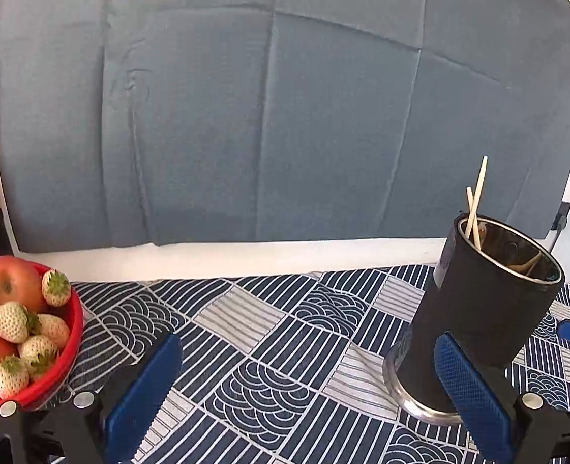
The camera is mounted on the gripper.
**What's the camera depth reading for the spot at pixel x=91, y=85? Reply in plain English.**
Roughly 289 mm from the viewpoint.

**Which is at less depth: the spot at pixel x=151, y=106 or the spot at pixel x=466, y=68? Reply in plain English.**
The spot at pixel x=151, y=106 sits closer.

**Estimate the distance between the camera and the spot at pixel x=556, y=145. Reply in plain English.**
About 494 mm.

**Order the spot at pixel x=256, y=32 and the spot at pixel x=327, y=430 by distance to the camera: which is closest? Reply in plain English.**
The spot at pixel x=327, y=430 is closest.

